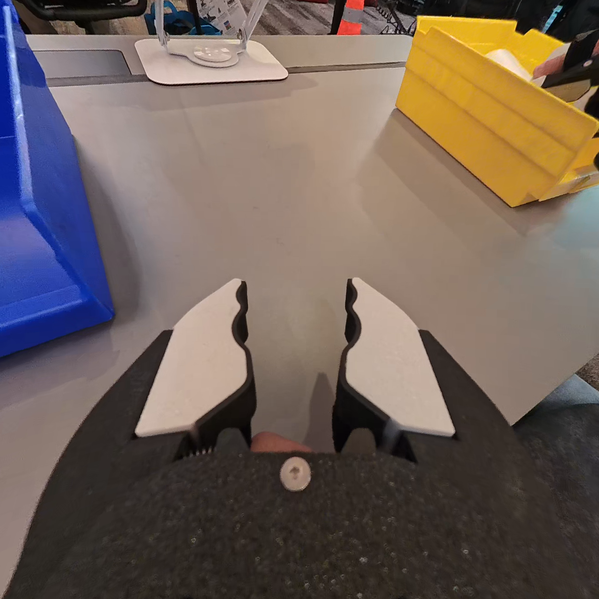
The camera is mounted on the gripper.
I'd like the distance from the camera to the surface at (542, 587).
Around 3.8 centimeters.

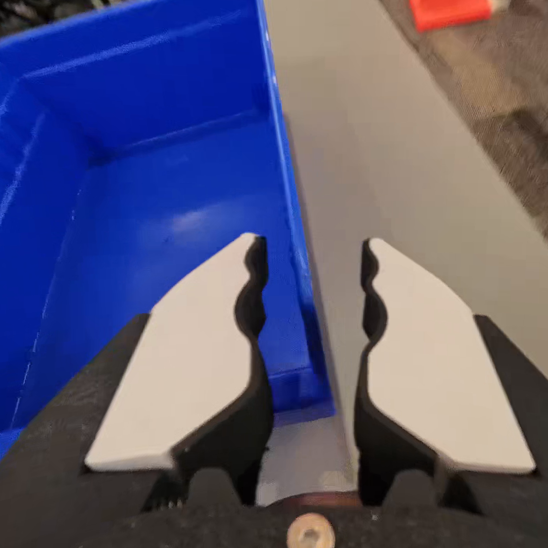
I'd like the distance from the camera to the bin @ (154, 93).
Around 33.7 centimeters.

